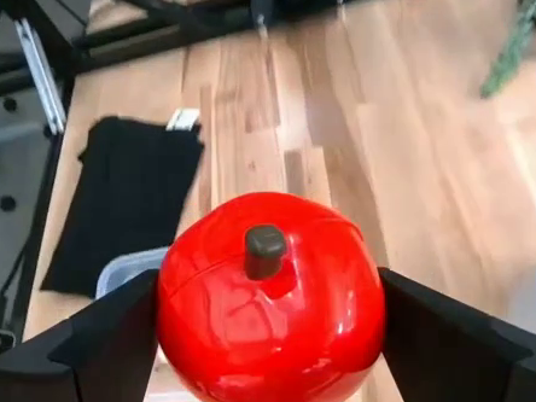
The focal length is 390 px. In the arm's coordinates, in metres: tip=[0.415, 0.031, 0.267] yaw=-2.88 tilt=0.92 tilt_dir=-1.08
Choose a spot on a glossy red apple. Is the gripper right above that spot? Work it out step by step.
Glossy red apple: pixel (268, 303)
Spot straight below the gripper: (270, 285)
Gap right in the image ~ 0.005 m
Gap up in the image ~ -0.014 m
Image right, in the arm's axes = (cos(yaw), sin(yaw)) = (cos(-2.88), sin(-2.88)) = (-0.966, -0.259)
Image up, in the arm's axes = (-sin(yaw), cos(yaw)) = (0.259, -0.966)
Move = gap right * image right + gap up * image up = 0.005 * (-0.966, -0.259) + (-0.014) * (0.259, -0.966) = (-0.008, 0.012) m
Goal = tip + move = (0.415, 0.031) + (-0.008, 0.012) = (0.407, 0.043) m
Length of the move = sqrt((-0.008)**2 + 0.012**2) = 0.014 m
Lined up (within 0.02 m)? 0.014 < 0.02, so yes
